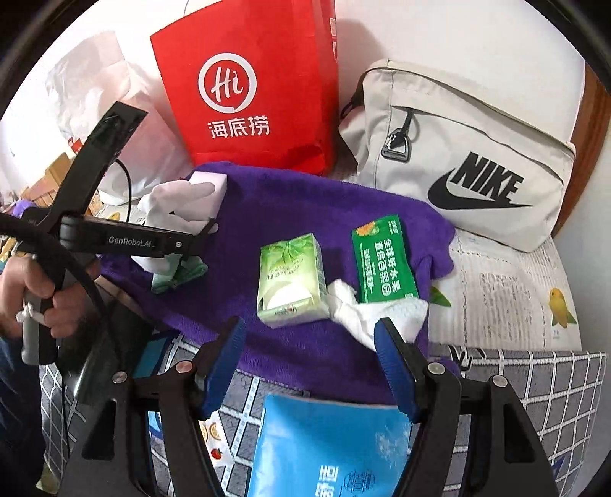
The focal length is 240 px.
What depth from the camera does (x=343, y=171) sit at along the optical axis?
0.337m

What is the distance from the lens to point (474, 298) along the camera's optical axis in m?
0.201

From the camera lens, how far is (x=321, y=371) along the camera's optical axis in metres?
0.151

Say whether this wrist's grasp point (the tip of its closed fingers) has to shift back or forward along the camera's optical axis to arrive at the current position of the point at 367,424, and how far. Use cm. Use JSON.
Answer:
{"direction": "back", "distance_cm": 2.6}

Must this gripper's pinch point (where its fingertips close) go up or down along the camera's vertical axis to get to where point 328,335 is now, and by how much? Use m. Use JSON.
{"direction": "down", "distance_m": 0.025}

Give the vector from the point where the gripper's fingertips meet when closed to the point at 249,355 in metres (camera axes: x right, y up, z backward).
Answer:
(-0.043, -0.030, -0.021)

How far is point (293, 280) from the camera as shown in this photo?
18.7 cm

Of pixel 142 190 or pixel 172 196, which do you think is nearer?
pixel 172 196

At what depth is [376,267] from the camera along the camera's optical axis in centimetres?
20.9

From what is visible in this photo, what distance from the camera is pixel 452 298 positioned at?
0.204 metres

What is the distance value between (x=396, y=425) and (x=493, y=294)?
0.627 ft

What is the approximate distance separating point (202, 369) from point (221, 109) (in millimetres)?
301

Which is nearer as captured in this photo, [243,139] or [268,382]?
[268,382]

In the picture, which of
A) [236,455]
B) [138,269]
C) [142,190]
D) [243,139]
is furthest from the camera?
[142,190]

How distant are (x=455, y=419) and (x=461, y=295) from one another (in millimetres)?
194

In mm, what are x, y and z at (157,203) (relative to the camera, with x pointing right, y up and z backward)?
(-166, 61, -212)

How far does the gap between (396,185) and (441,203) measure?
2.19 inches

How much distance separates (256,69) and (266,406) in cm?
30.9

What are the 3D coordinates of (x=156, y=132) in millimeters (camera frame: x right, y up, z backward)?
(-248, 207, -279)

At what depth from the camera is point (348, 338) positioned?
18.1 cm

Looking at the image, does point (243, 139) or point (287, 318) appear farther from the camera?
point (243, 139)

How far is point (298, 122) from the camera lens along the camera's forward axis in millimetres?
245

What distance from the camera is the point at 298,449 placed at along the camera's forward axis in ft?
0.317

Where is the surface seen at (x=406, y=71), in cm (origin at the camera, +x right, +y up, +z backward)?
(10.6, 20.6, -18.0)

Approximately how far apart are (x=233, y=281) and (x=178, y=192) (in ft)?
0.404

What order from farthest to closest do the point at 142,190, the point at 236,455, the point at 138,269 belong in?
the point at 142,190 > the point at 138,269 > the point at 236,455

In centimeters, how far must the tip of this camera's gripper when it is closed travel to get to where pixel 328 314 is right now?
5.2
